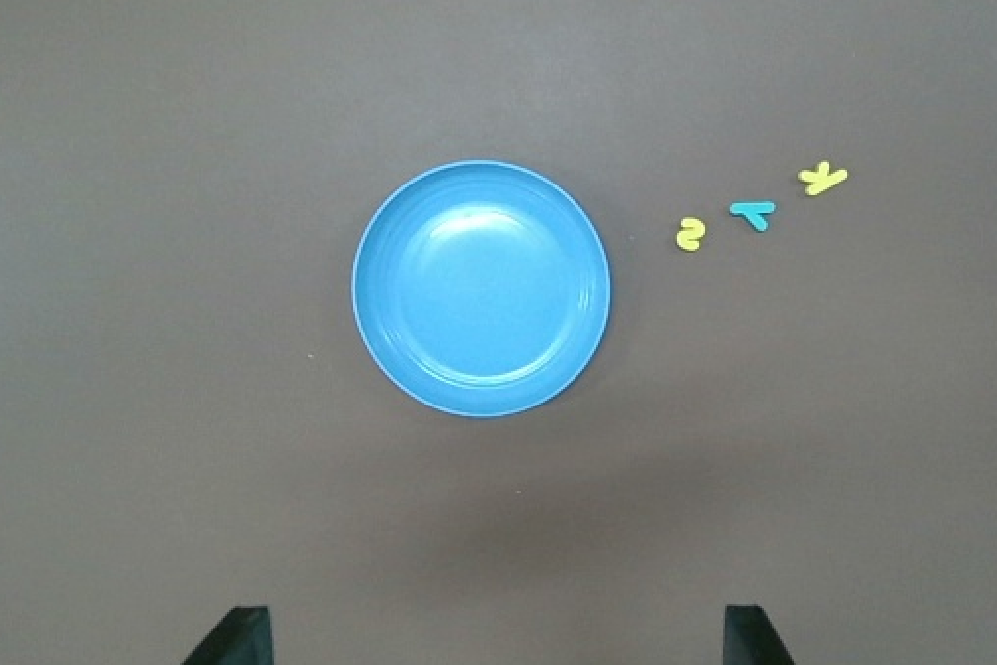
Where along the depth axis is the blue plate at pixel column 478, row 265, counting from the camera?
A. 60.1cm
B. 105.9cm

A

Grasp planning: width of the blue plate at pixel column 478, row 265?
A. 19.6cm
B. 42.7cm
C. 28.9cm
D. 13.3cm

A

